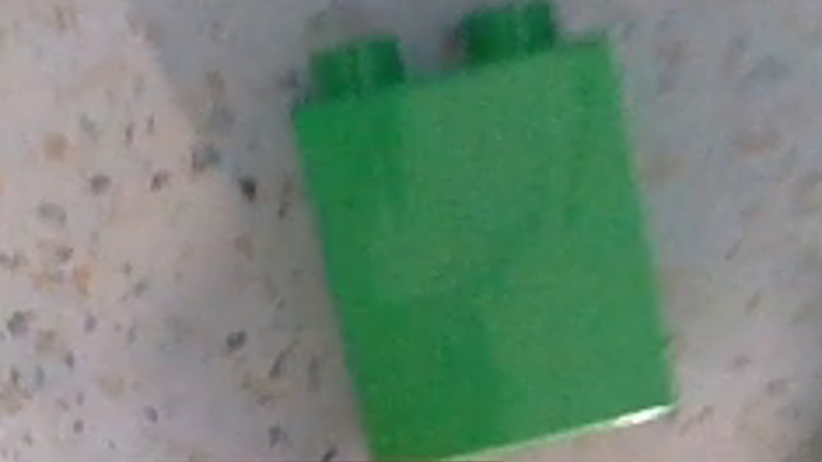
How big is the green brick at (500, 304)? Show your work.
Real span ~ 3.8 cm
Endpoints: (449, 67), (531, 443)
Span in pixels = sqrt((531 - 449)**2 + (443 - 67)**2) = 385 px
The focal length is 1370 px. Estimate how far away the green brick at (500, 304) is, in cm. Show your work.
Distance = focal length * real span / span in pixels = 1370 * 3.8 / 385 = 13.5 cm
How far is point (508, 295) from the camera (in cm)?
13.5
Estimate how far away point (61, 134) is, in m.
0.145
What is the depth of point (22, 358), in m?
0.149
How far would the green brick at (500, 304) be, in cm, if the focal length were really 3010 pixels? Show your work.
Distance = focal length * real span / span in pixels = 3010 * 3.8 / 385 = 29.7 cm
